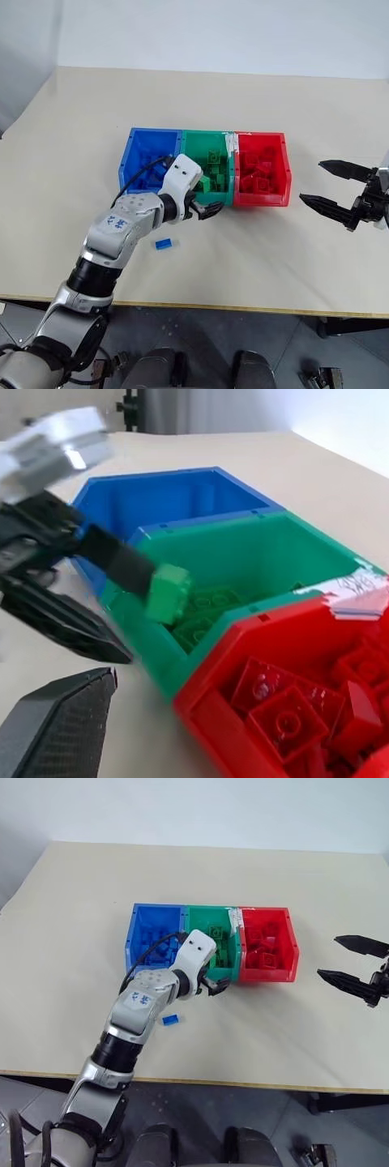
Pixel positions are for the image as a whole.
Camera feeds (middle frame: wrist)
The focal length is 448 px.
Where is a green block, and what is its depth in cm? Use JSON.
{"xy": [167, 593], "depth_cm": 27.0}
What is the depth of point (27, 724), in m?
0.070
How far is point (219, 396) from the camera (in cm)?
111.7
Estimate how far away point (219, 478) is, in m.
0.453
